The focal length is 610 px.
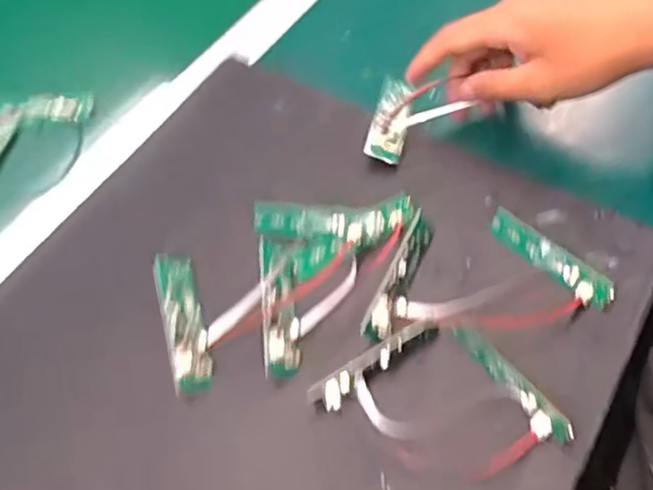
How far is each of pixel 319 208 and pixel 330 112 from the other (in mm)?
97

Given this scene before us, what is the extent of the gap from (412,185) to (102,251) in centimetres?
20.7

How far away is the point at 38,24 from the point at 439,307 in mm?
896

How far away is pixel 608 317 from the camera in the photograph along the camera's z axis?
332 millimetres

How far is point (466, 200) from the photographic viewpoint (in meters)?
0.389

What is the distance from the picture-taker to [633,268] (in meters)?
0.343

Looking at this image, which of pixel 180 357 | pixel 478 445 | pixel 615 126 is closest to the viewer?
pixel 478 445

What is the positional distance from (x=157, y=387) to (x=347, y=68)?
0.862 ft

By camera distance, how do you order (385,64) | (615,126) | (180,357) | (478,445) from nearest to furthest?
1. (478,445)
2. (180,357)
3. (615,126)
4. (385,64)

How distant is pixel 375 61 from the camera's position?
18.47 inches

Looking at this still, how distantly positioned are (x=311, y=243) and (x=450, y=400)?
128 mm

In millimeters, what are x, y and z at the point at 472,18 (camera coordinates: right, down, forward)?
(87, -136, 347)

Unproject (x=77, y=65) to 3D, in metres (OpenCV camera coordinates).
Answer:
(-0.413, -0.305, 1.086)

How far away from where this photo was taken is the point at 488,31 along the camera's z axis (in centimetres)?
34.3

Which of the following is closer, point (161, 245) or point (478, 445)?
point (478, 445)

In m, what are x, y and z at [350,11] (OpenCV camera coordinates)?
(0.020, -0.194, 0.493)

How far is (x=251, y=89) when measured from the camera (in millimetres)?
457

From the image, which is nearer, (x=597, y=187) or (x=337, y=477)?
(x=337, y=477)

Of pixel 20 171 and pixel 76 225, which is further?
pixel 20 171

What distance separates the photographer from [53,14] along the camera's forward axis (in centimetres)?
99.7

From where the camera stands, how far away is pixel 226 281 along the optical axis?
0.421 metres

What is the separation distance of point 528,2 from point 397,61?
5.91 inches

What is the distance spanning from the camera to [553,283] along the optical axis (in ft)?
1.133
